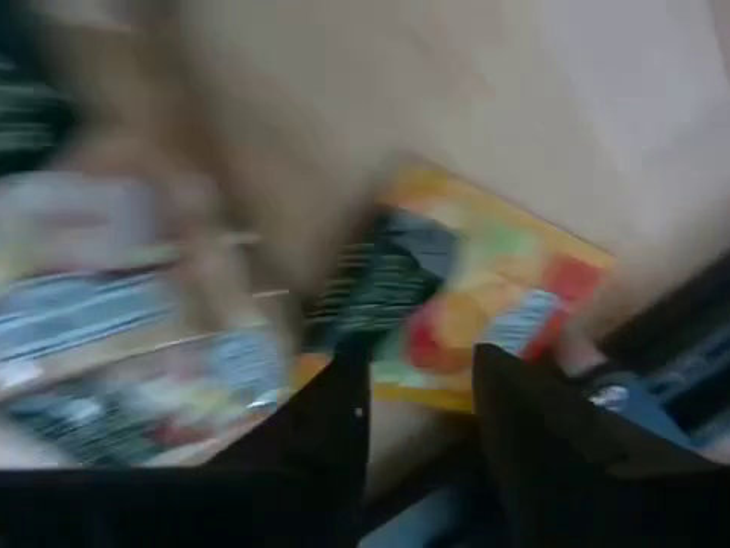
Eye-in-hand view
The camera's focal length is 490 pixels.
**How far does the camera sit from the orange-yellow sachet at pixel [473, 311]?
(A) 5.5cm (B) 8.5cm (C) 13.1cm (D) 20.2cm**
C

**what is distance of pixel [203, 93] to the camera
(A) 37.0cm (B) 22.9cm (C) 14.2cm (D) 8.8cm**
D

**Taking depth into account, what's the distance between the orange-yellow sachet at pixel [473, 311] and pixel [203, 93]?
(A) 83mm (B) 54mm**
A

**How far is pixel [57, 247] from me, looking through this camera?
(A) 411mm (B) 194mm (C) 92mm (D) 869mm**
C

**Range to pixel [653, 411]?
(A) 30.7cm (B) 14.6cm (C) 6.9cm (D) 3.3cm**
B

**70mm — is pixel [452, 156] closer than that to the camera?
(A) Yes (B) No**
B

